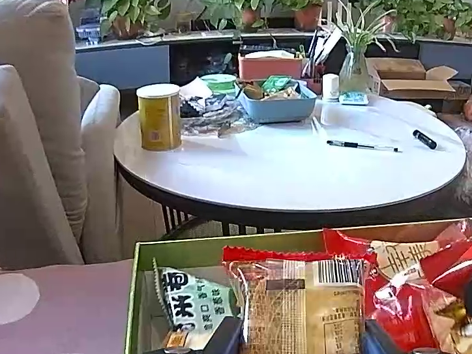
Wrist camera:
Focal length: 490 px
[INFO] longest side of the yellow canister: 13 cm
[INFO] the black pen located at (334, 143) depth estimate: 97 cm
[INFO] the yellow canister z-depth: 88 cm
